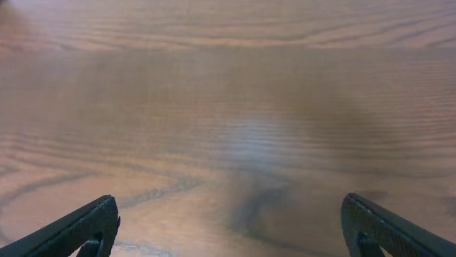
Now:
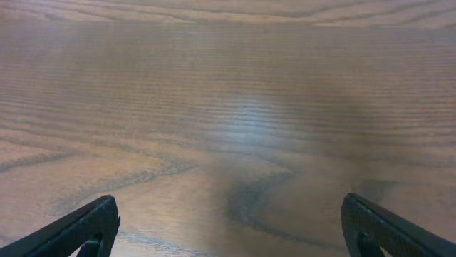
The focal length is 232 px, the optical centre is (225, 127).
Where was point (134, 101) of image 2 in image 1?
[143, 124]
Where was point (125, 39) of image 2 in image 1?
[134, 66]
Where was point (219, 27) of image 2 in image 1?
[219, 52]
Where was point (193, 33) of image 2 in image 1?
[195, 59]
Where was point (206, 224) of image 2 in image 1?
[211, 236]
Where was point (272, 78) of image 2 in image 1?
[269, 98]
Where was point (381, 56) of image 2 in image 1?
[369, 75]
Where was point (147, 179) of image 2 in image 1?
[157, 196]
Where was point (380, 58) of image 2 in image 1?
[368, 77]
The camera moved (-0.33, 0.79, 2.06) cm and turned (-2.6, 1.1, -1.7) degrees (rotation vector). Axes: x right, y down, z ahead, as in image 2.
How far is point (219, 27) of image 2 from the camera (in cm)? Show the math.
Same point in image 1: (219, 52)
Lens distortion: small
Without the rotation = (219, 52) rotated by (2.6, -1.1, 1.7) degrees = (217, 40)
Shift in y = 40 - 27 = 13 px
Pixels from centre = 40 - 127 = -87 px
Depth = (focal length × move down - pixels from centre × move ahead) / shift = (232 × 0.79 - (-87) × 2.06) / 13 = (183.28 - (-179.22)) / 13 = 362.5 / 13 = 27.9 cm
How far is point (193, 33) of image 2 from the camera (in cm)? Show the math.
Same point in image 1: (195, 59)
Lens distortion: small
Without the rotation = (195, 59) rotated by (2.6, -1.1, 1.7) degrees = (192, 46)
Shift in y = 46 - 33 = 13 px
Pixels from centre = 46 - 127 = -81 px
Depth = (focal length × move down - pixels from centre × move ahead) / shift = (232 × 0.79 - (-81) × 2.06) / 13 = (183.28 - (-166.86)) / 13 = 350.14 / 13 = 26.9 cm
